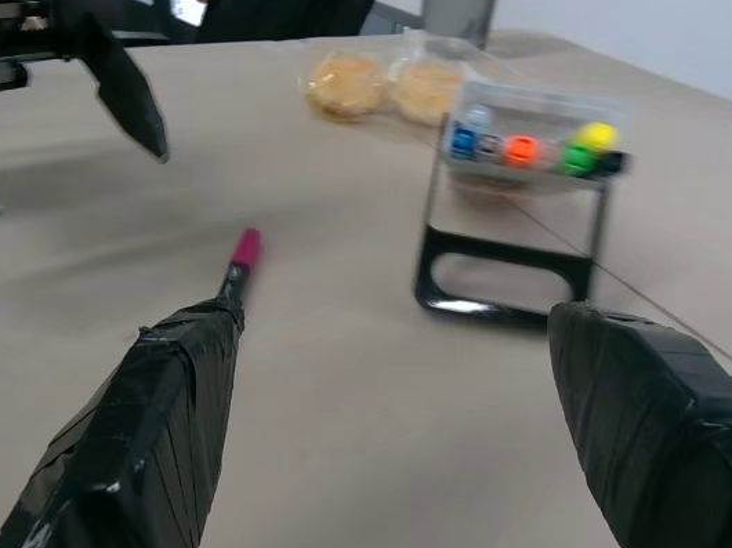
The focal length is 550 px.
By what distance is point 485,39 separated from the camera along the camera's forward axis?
2.057 feet

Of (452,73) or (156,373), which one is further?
(452,73)

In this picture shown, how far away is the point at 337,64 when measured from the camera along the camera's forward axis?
17.72 inches

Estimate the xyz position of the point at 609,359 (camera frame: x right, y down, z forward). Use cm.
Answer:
(3.5, 1.2, 8.0)

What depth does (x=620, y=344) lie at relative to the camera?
78mm

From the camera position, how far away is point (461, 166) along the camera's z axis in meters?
0.236

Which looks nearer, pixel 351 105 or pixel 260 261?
pixel 260 261

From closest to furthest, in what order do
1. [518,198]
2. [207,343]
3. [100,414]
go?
[100,414], [207,343], [518,198]

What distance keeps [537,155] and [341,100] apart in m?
0.237

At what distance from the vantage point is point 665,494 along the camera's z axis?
0.216 ft

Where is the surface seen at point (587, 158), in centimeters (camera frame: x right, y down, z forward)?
(9.1, -4.8, 22.6)

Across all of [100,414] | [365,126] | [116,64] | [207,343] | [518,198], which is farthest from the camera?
[365,126]

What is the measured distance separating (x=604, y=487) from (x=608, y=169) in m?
0.173

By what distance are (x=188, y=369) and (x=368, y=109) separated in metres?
0.395

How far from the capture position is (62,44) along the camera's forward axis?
0.228m

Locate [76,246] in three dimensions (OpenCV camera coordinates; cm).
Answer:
(-14.5, -1.4, 26.5)

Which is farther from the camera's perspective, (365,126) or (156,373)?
(365,126)

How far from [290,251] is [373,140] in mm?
178

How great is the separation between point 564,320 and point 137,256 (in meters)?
0.225

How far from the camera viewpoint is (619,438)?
7.5 centimetres

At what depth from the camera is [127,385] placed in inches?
2.48

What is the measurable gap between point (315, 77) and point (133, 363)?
42.1 cm

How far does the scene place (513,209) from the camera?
341 millimetres
